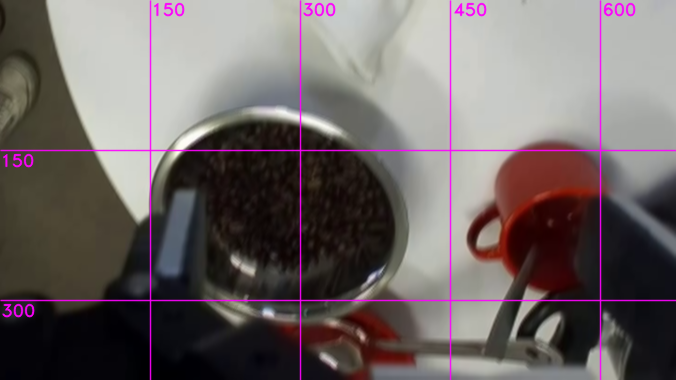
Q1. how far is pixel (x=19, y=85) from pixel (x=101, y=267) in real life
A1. approx. 539 mm

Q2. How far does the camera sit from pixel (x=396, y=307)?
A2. approx. 682 mm

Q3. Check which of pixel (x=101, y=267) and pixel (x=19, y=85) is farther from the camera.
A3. pixel (x=101, y=267)

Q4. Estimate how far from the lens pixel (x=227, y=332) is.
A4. approx. 96 mm

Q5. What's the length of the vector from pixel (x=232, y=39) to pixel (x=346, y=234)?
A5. approx. 186 mm

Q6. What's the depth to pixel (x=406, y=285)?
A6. approx. 667 mm

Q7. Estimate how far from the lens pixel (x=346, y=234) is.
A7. approx. 576 mm

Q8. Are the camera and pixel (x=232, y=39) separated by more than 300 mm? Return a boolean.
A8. true

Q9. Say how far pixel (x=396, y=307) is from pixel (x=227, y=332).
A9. approx. 597 mm

